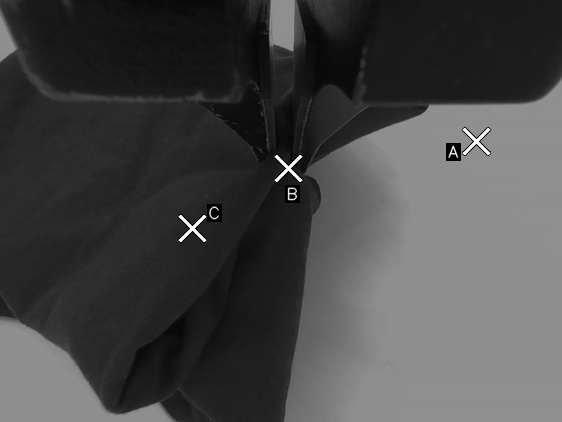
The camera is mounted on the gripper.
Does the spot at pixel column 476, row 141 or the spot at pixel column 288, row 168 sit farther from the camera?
the spot at pixel column 476, row 141
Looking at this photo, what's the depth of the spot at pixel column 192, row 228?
0.138m
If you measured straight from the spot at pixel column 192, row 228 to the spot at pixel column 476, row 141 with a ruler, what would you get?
0.223m
